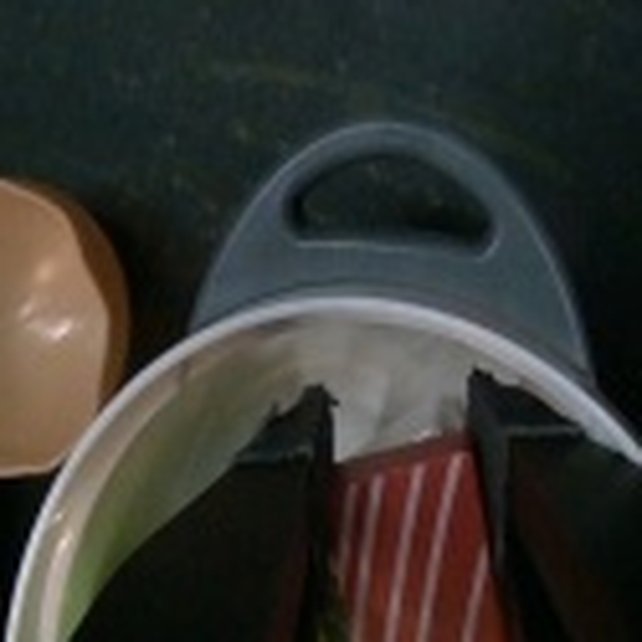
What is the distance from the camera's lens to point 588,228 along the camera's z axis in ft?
0.470

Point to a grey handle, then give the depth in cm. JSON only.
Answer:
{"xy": [387, 218], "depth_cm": 15.3}

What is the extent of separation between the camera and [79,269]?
0.151m

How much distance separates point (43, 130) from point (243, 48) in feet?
0.144

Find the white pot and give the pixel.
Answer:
(125, 536)

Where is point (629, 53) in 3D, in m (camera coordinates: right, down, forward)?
(0.054, -0.035, 0.138)

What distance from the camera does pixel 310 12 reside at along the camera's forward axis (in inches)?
5.91

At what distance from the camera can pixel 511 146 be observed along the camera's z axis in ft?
0.474

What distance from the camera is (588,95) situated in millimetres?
141

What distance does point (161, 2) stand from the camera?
157 millimetres

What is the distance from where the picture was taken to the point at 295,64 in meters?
0.152

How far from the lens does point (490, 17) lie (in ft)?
0.469

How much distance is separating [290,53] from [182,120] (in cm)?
2.4

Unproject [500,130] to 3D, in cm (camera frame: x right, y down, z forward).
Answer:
(3.3, -2.6, 14.5)
